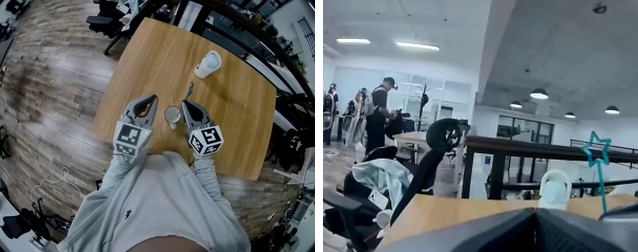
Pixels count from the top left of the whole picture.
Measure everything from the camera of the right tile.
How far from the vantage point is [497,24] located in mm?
1600

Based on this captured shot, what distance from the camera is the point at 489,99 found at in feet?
20.904

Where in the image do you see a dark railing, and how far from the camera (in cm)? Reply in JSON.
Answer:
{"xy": [517, 149], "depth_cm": 77.6}

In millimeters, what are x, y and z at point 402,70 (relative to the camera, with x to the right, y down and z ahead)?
(-2524, -1692, 5004)

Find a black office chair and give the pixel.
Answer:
[359, 206]

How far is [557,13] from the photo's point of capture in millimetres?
2549

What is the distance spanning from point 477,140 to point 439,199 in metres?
0.306

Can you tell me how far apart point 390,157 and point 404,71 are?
4.487 metres

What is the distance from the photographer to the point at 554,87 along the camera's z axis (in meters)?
5.568

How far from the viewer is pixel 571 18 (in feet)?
8.314

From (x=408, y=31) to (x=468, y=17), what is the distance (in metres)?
2.105

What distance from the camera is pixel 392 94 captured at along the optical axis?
499.4cm

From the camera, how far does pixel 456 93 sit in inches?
211.48

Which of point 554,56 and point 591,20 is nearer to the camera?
point 591,20

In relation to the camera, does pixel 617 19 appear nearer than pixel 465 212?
No

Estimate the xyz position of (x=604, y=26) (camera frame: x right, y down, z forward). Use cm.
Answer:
(240.4, -219.8, 232.9)

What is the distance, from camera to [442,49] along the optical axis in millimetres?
5056

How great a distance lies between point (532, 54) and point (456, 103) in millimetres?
2844
